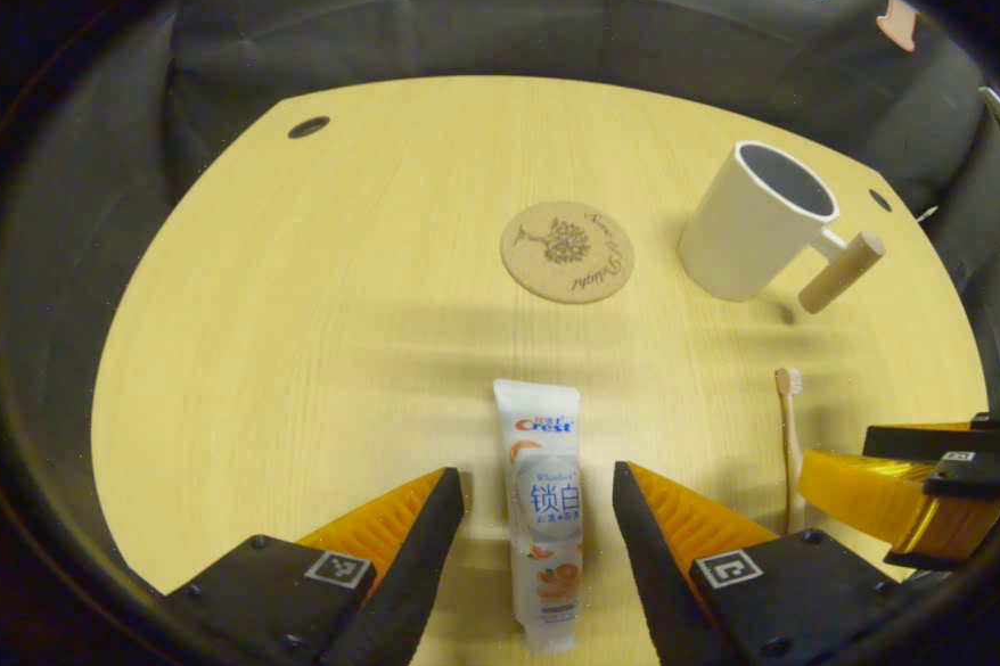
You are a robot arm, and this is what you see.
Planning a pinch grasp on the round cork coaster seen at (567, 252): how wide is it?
0.088 metres

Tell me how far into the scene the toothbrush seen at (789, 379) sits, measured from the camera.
0.195 metres

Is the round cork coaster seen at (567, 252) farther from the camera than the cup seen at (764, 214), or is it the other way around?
the round cork coaster

